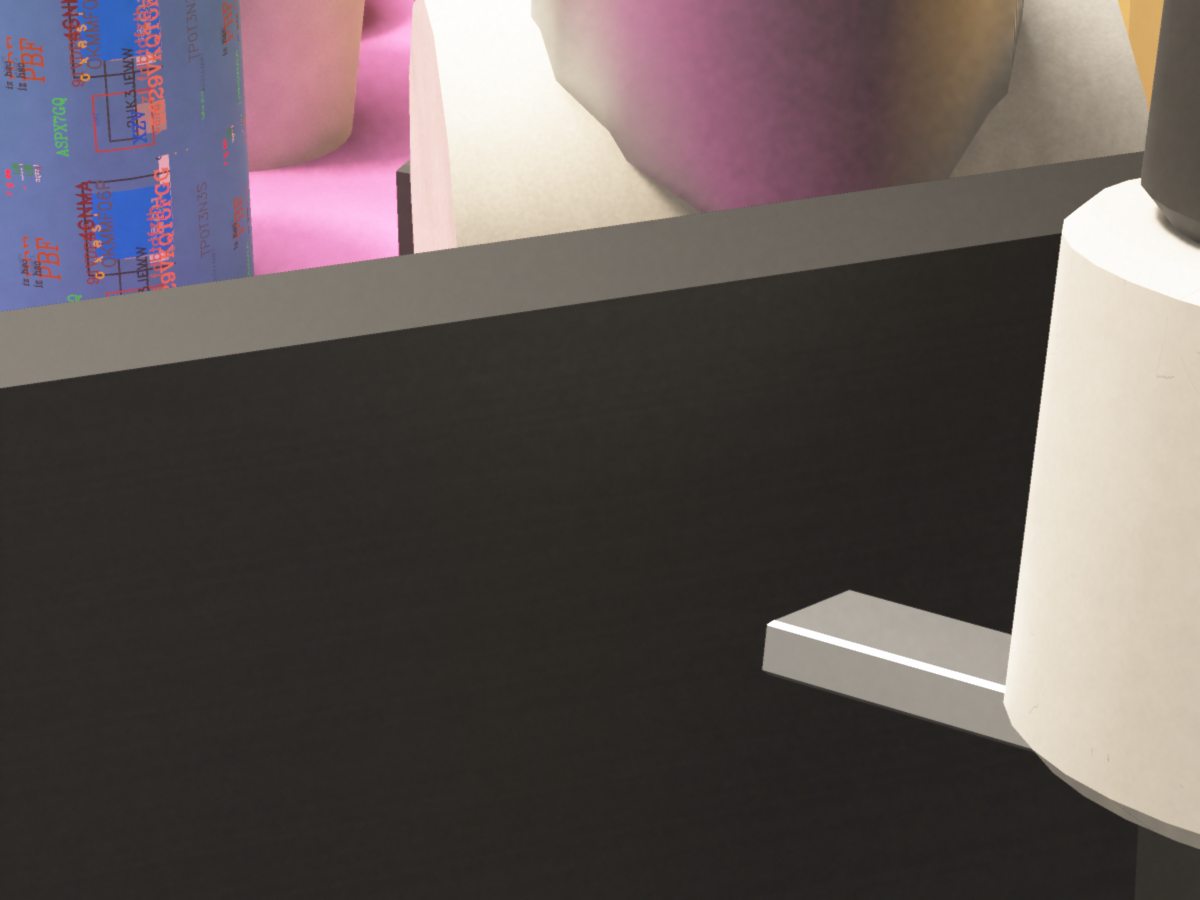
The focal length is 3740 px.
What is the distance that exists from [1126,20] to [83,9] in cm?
51.9

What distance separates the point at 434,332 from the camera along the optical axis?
1.378ft

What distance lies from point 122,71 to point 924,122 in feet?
1.105

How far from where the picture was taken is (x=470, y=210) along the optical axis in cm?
60.0

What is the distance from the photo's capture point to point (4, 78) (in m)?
0.891

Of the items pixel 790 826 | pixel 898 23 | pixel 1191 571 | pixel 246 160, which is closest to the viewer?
pixel 1191 571

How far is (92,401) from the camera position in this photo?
41.0cm

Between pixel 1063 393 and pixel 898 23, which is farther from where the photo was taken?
pixel 898 23

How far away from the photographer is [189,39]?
89.7 centimetres

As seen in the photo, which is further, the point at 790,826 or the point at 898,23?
the point at 898,23

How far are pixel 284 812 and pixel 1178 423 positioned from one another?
0.484 feet

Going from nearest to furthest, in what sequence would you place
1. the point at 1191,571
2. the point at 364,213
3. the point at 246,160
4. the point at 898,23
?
the point at 1191,571, the point at 898,23, the point at 246,160, the point at 364,213

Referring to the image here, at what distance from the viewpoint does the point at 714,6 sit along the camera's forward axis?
580 millimetres

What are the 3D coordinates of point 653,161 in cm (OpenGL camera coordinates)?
(0.9, 4.6, -60.2)

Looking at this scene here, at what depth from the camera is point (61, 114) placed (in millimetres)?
892

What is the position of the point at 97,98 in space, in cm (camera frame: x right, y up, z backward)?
(-12.0, 8.4, -89.1)

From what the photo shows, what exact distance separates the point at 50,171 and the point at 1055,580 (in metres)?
0.582

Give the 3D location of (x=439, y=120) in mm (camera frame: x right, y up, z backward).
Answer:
(-26, 54, -617)

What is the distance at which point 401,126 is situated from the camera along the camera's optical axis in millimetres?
1061

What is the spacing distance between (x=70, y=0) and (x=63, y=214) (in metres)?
0.055

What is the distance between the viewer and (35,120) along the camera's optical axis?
2.932 ft

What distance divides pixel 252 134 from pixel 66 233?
0.129m

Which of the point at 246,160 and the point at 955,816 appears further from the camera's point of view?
the point at 246,160
